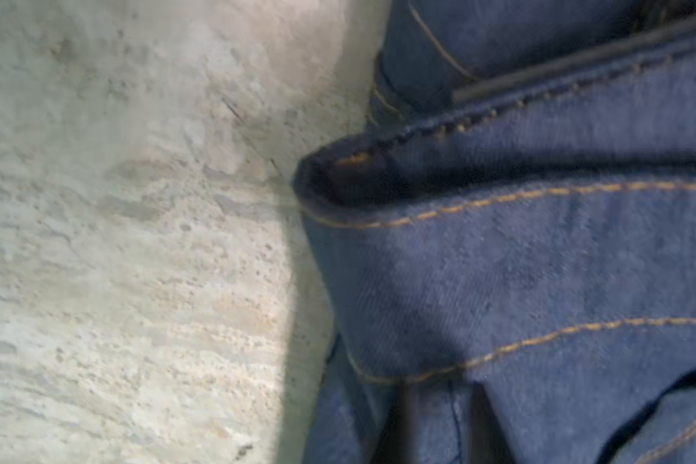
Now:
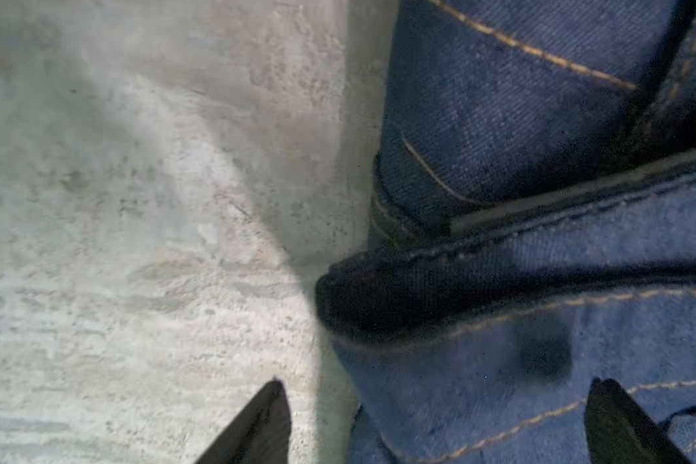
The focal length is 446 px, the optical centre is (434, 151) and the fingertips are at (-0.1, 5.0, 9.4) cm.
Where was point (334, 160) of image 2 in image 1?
[334, 65]
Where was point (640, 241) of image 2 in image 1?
[651, 121]
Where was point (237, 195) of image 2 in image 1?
[230, 92]
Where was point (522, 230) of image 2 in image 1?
[527, 97]
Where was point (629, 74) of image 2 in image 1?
out of view
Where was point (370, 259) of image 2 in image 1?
[363, 137]
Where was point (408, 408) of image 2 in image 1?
[374, 311]
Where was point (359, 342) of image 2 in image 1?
[329, 214]
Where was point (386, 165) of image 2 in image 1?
[389, 46]
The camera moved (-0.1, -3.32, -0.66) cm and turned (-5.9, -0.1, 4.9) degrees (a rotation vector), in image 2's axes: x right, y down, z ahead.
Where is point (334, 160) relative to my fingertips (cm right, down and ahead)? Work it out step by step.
Match in image 1: (334, 65)
Lens distortion: small
With the camera's turn undone = (334, 65) rotated by (5.9, 0.1, -4.9) degrees = (323, 25)
Disparity in y = 25 − 160 = -135 px
Pixels from centre = 25 − 151 = -126 px
Depth = (focal length × move down − pixels from centre × move ahead) ÷ disparity = (446 × (-3.32) − (-126) × (-0.66)) ÷ (-135) = (-1480.72 − 83.16) ÷ (-135) = -1563.88 ÷ (-135) = 11.6 cm
Right of the camera = (x − centre x) × depth ÷ focal length = (334 − 434) × 11.6 ÷ 446 = -2.6 cm
Down from the camera = (y − centre y) × depth ÷ focal length = (160 − 151) × 11.6 ÷ 446 = 0.2 cm
Offset = (right, down, depth) − fingertips = (-2.6, 0.2, 11.6) − (-0.1, 5.0, 9.4) = (-2.5, -4.8, 2.2) cm
Between the fingers? no
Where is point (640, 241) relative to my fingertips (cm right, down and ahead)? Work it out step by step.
Match in image 1: (651, 121)
Lens distortion: small
With the camera's turn undone = (651, 121) rotated by (5.9, 0.1, -4.9) degrees = (650, 56)
Disparity in y = 56 − 241 = -185 px
Pixels from centre = 56 − 151 = -95 px
Depth = (focal length × move down − pixels from centre × move ahead) ÷ disparity = (446 × (-3.32) − (-95) × (-0.66)) ÷ (-185) = (-1480.72 − 62.7) ÷ (-185) = -1543.42 ÷ (-185) = 8.3 cm
Right of the camera = (x − centre x) × depth ÷ focal length = (640 − 434) × 8.3 ÷ 446 = 3.8 cm
Down from the camera = (y − centre y) × depth ÷ focal length = (241 − 151) × 8.3 ÷ 446 = 1.7 cm
Offset = (right, down, depth) − fingertips = (3.8, 1.7, 8.3) − (-0.1, 5.0, 9.4) = (3.9, -3.3, -1.1) cm
Between the fingers? no
